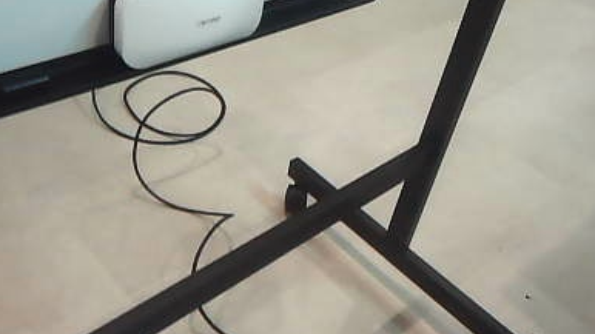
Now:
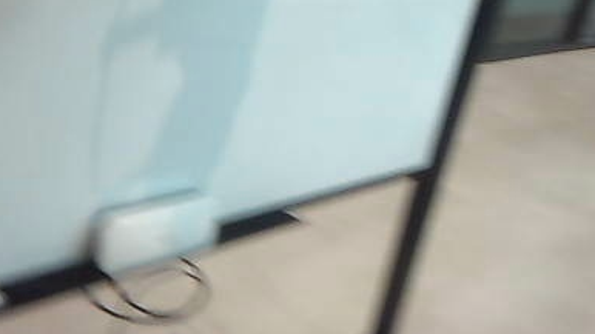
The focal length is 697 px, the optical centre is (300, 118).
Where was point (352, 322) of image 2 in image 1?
[388, 136]
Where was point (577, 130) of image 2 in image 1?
out of view
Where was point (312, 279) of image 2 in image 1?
[338, 91]
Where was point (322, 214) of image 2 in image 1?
[343, 24]
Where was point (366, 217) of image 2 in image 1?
[390, 26]
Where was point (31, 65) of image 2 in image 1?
out of view
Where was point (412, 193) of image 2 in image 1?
out of view
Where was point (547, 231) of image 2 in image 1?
[583, 32]
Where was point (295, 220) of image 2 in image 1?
[355, 5]
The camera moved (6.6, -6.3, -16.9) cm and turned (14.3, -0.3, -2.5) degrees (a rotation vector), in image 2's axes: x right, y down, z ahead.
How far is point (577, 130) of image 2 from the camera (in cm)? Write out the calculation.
Match in image 1: out of view, so can't triangulate
Estimated depth ≈ 337.5 cm
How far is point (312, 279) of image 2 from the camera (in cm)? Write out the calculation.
Match in image 1: (338, 91)
Lens distortion: small
Without the rotation = (338, 91) rotated by (-14.3, 0.3, 2.5) degrees = (340, 269)
Parallax in x = 340 − 312 = 28 px
Pixels from centre = 340 − 300 = 40 px
Depth = (focal length × move right − pixels from centre × move ahead) / parallax = (697 × 6.6 − 40 × (-16.9)) / 28 = (4600.2 − (-676)) / 28 = 5276.2 / 28 = 188.4 cm
